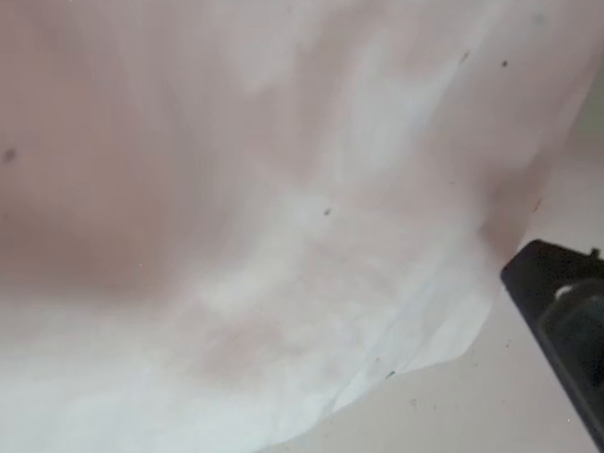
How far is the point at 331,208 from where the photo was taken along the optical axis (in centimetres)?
15.6

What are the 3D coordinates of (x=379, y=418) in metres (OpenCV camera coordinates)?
(0.032, 0.081, 0.263)

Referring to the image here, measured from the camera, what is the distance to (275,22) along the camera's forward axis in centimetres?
12.5

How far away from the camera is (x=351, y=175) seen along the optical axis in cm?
15.7

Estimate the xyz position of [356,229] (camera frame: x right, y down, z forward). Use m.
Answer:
(0.014, 0.001, 0.168)

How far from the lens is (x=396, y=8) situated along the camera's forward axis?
149 millimetres

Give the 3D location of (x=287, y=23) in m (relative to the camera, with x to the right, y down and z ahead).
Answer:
(-0.004, -0.042, 0.127)

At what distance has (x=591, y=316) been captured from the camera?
0.162 metres

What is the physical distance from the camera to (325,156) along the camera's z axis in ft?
0.486

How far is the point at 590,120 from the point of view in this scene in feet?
0.980

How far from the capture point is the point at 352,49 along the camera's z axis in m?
0.143

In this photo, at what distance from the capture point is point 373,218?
6.73 inches
